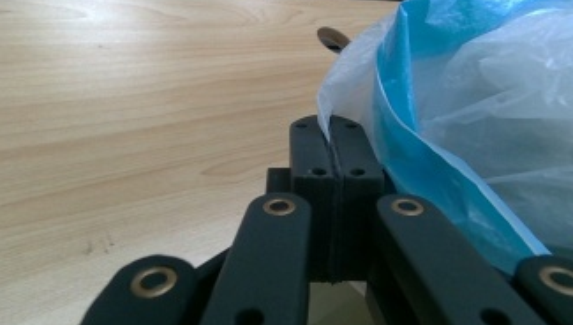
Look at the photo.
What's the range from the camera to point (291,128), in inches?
4.5

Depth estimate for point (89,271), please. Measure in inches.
8.1

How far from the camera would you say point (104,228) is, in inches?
8.8

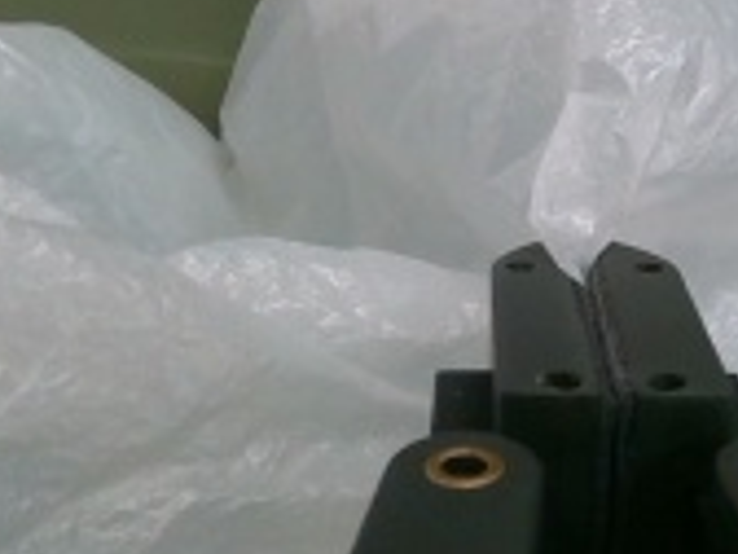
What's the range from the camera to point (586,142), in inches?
5.5

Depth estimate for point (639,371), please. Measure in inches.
3.3

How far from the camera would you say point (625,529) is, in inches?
3.3

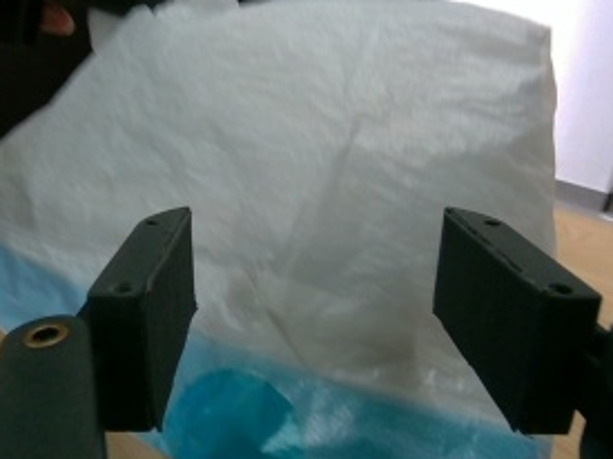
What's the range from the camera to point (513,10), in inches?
63.2

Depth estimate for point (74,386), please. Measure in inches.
2.2

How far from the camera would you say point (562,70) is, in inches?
63.2

